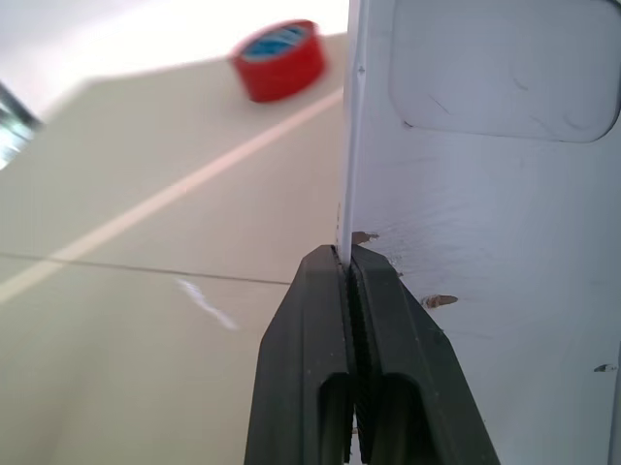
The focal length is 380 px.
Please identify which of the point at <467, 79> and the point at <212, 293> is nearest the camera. The point at <467, 79>
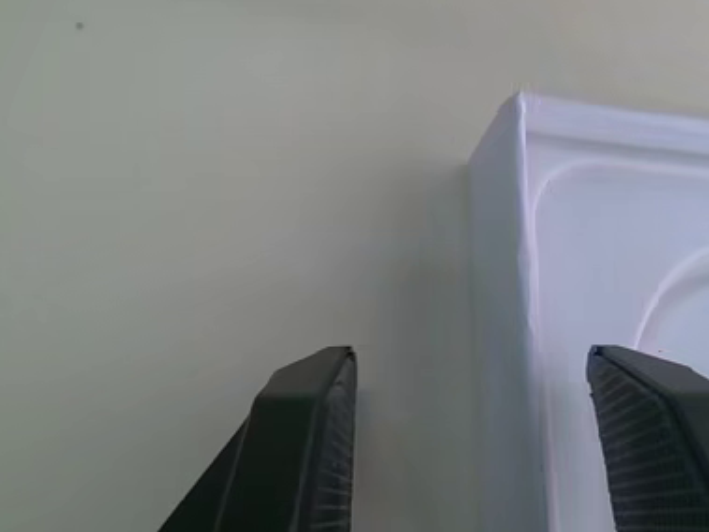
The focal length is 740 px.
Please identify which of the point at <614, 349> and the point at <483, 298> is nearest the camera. The point at <614, 349>
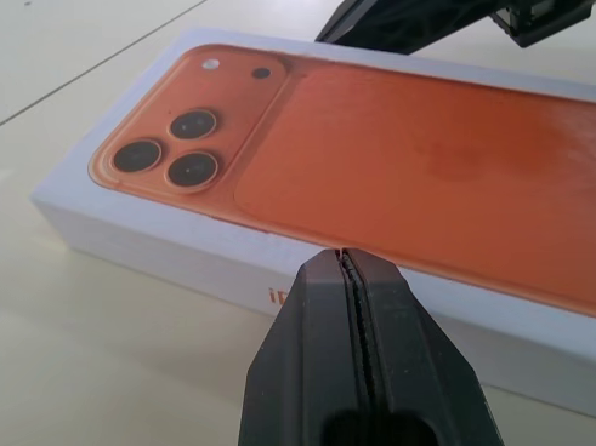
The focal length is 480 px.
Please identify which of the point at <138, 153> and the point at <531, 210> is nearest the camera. The point at <531, 210>
